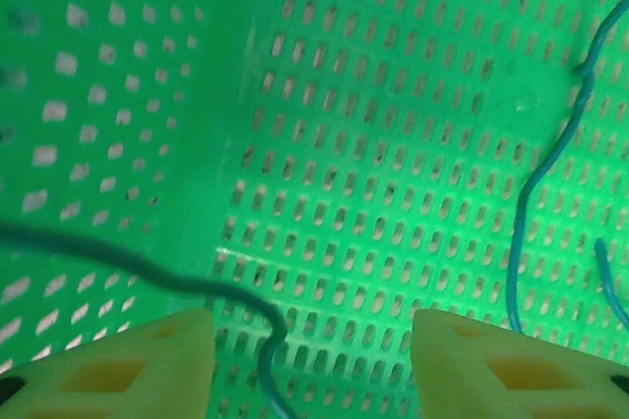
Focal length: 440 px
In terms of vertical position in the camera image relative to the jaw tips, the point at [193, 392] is further down.
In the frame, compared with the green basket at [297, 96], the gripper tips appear lower.
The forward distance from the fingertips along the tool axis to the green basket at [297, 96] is 2.5 inches.
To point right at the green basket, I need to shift 0.2 inches to the left and 1.2 inches up.
